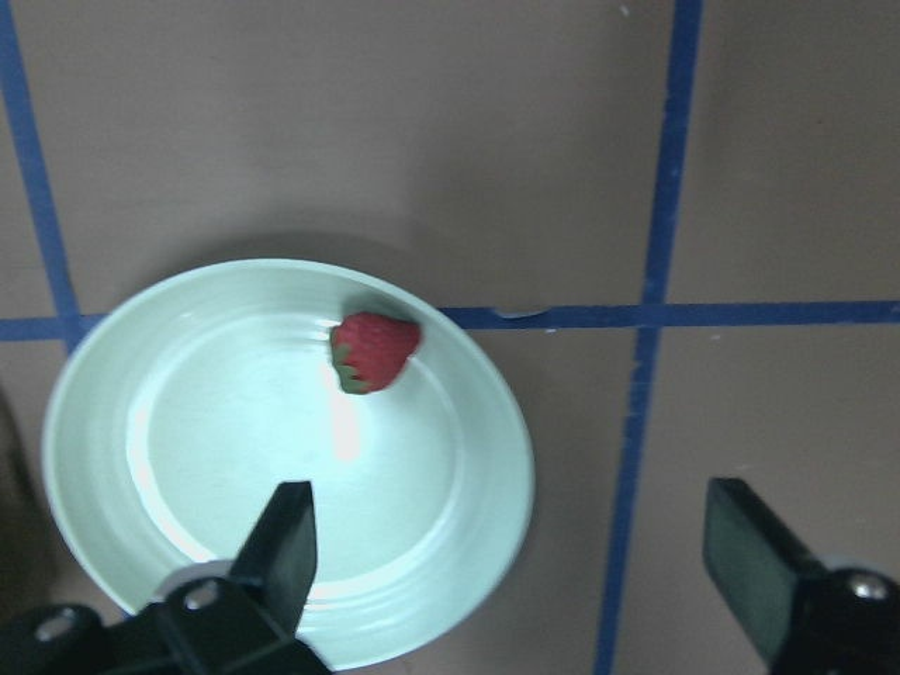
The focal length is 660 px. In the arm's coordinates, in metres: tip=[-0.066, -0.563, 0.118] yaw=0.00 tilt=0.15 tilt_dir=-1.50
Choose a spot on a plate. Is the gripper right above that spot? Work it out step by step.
Plate: pixel (201, 400)
Going straight down, the gripper lands at: (491, 329)
Offset right in the picture ≈ -0.122 m
Offset up in the picture ≈ -0.027 m
Picture right, in the arm's axes = (cos(yaw), sin(yaw)) = (cos(0.00), sin(0.00)) = (1.000, 0.000)
Picture up, in the arm's axes = (-sin(yaw), cos(yaw)) = (0.000, 1.000)
Move = offset right * picture right + offset up * picture up = -0.122 * (1.000, 0.000) + (-0.027) * (0.000, 1.000) = (-0.122, -0.027) m
Target = tip + move = (-0.066, -0.563) + (-0.122, -0.027) = (-0.188, -0.590) m
Length of the move = sqrt((-0.122)^2 + (-0.027)^2) = 0.125 m
Lined up (within 0.02 m)? 0.125 >= 0.02, so no
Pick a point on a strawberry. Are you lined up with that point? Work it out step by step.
Strawberry: pixel (373, 345)
Going straight down, the gripper lands at: (491, 329)
Offset right in the picture ≈ -0.044 m
Offset up in the picture ≈ 0.006 m (as if seen from straight overhead; perspective puts the point's pixel below the landing spot)
Picture right, in the arm's axes = (cos(yaw), sin(yaw)) = (cos(0.00), sin(0.00)) = (1.000, 0.000)
Picture up, in the arm's axes = (-sin(yaw), cos(yaw)) = (0.000, 1.000)
Move = offset right * picture right + offset up * picture up = -0.044 * (1.000, 0.000) + 0.006 * (0.000, 1.000) = (-0.044, 0.006) m
Target = tip + move = (-0.066, -0.563) + (-0.044, 0.006) = (-0.110, -0.557) m
Length of the move = sqrt((-0.044)^2 + 0.006^2) = 0.044 m
Lined up (within 0.02 m)? 0.044 >= 0.02, so no
